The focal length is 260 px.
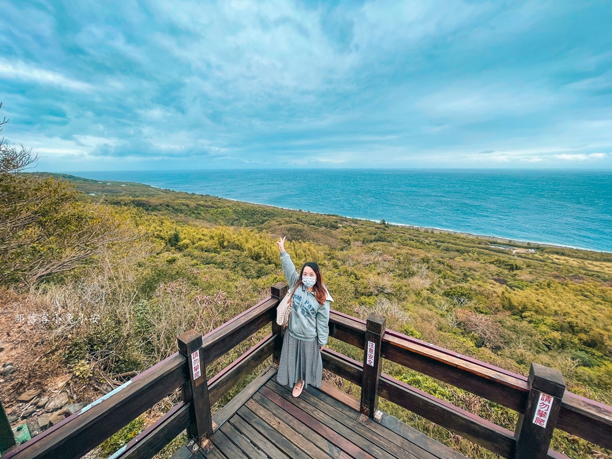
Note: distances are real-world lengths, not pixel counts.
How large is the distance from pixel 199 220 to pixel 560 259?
37135mm

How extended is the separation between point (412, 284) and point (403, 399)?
9.59m

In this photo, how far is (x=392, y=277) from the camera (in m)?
12.0

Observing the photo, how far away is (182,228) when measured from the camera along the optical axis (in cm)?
1639

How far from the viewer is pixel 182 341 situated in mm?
1974

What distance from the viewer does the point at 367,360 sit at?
2.40 meters

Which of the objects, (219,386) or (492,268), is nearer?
(219,386)

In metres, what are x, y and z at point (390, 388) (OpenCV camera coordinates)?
(0.80, 1.49, 2.44)

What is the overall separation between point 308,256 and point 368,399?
1195 centimetres

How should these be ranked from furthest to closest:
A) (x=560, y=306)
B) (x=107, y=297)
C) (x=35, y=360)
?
(x=560, y=306) > (x=107, y=297) > (x=35, y=360)

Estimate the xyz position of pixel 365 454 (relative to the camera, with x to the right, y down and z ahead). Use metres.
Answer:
(0.51, 1.92, 2.22)

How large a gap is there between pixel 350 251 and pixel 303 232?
712cm

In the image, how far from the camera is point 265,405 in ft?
8.81

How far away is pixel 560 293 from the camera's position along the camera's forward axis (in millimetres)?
11664

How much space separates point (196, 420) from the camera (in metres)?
2.21

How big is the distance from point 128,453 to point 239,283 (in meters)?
6.20

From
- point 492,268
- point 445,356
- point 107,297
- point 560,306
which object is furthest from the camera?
point 492,268

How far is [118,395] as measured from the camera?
5.46ft

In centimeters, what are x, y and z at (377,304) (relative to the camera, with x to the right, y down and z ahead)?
(215, 224, 777)

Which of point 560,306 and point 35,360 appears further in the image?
point 560,306

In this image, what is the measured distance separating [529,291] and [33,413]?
52.6ft

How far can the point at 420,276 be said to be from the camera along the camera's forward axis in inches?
509
